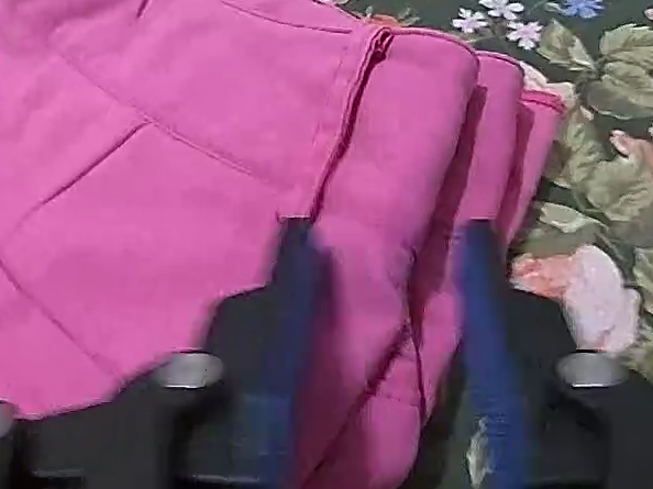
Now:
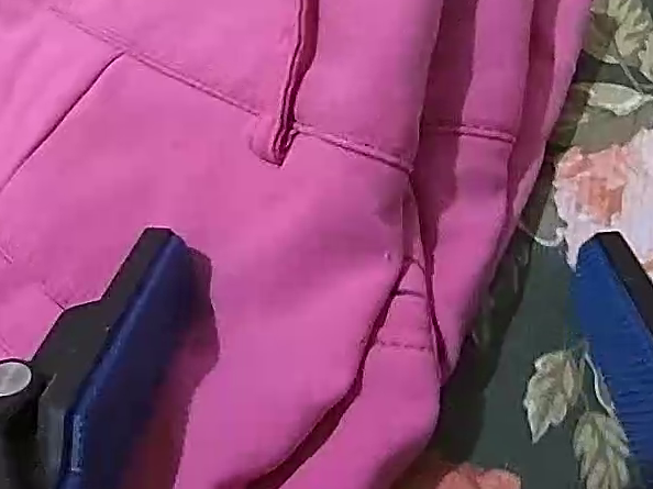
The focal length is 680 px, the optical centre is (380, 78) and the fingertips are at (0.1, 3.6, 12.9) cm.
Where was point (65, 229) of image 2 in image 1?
[82, 273]
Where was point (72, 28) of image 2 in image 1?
[91, 84]
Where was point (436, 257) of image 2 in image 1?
[423, 333]
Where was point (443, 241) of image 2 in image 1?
[428, 321]
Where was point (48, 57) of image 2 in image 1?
[66, 107]
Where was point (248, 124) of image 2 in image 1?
[276, 202]
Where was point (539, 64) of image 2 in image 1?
[512, 186]
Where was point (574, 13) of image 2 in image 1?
[541, 144]
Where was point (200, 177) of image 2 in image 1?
[219, 247]
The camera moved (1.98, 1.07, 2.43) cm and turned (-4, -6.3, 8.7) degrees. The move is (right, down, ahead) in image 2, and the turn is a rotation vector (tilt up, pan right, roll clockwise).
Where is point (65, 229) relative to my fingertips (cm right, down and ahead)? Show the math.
In image 1: (82, 273)
Lens distortion: large, but it mostly cancels out here
With the camera's turn undone = (82, 273) rotated by (4, 6.3, -8.7) degrees = (199, 251)
Disparity in x = 199 - 65 = 134 px
Pixels from centre = 199 - 380 = -181 px
Depth = (focal length * move right - pixels from centre * move ahead) / disparity = (680 * 1.98 - (-181) * 2.43) / 134 = (1346.4 - (-439.83)) / 134 = 1786.23 / 134 = 13.3 cm
Right of the camera: about -6.8 cm
Down from the camera: about 3.3 cm
From the fingertips = (right, down, depth) - fingertips = (-6.8, 3.3, 13.3) - (0.1, 3.6, 12.9) = (-6.9, -0.3, 0.4) cm
If I closed now, would that point be between the fingertips? no
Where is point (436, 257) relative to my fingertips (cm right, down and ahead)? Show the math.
In image 1: (423, 333)
Lens distortion: large, but it mostly cancels out here
With the camera's turn undone = (423, 333) rotated by (4, 6.3, -8.7) degrees = (531, 269)
Disparity in x = 531 - 436 = 95 px
Pixels from centre = 531 - 380 = 151 px
Depth = (focal length * move right - pixels from centre * move ahead) / disparity = (680 * 1.98 - 151 * 2.43) / 95 = (1346.4 - 366.93) / 95 = 979.47 / 95 = 10.3 cm
Right of the camera = (x - centre x) * depth / focal length = (436 - 380) * 10.3 / 680 = 0.8 cm
Down from the camera = (y - centre y) * depth / focal length = (257 - 78) * 10.3 / 680 = 2.7 cm
From the fingertips = (right, down, depth) - fingertips = (0.8, 2.7, 10.3) - (0.1, 3.6, 12.9) = (0.7, -0.9, -2.6) cm
If I closed now, would that point be between the fingertips? maybe
